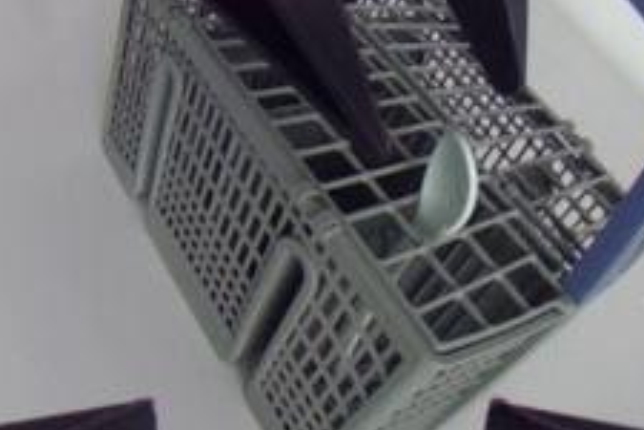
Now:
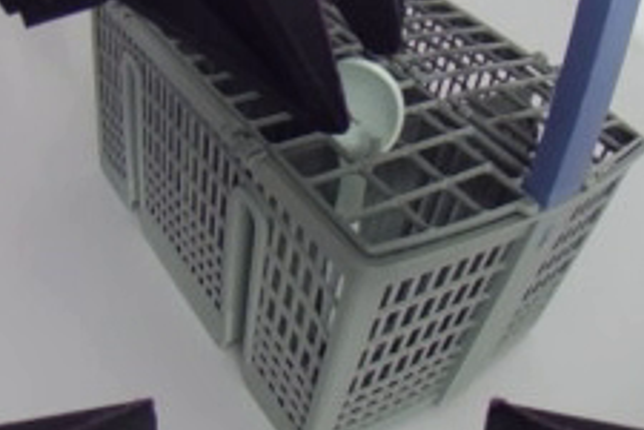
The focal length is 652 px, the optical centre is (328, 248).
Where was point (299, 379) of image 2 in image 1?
[316, 417]
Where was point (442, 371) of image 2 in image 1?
[440, 413]
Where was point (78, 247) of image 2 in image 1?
[77, 234]
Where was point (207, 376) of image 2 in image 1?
[208, 389]
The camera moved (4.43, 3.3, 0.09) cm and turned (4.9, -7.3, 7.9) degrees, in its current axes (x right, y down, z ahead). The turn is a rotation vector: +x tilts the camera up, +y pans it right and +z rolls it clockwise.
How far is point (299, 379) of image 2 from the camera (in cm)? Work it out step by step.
In image 1: (316, 417)
Lens distortion: small
Without the rotation = (316, 417) rotated by (-4.9, 7.3, -7.9) degrees = (428, 474)
Disparity in x = 428 - 299 = 129 px
Pixels from centre = 428 - 328 = 100 px
Depth = (focal length * move right - pixels from centre * move ahead) / disparity = (652 * 4.43 - 100 * 0.09) / 129 = (2888.36 - 9) / 129 = 2879.36 / 129 = 22.3 cm
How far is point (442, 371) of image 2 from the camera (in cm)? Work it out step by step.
In image 1: (440, 413)
Lens distortion: small
Without the rotation = (440, 413) rotated by (-4.9, 7.3, -7.9) degrees = (559, 456)
Disparity in x = 559 - 442 = 117 px
Pixels from centre = 559 - 328 = 231 px
Depth = (focal length * move right - pixels from centre * move ahead) / disparity = (652 * 4.43 - 231 * 0.09) / 117 = (2888.36 - 20.79) / 117 = 2867.57 / 117 = 24.5 cm
